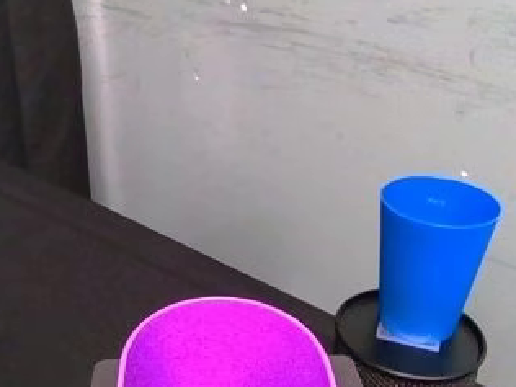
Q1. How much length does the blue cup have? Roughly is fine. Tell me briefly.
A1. My estimate is 9 cm.

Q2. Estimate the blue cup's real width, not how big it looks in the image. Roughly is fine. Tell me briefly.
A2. It measures about 5 cm.

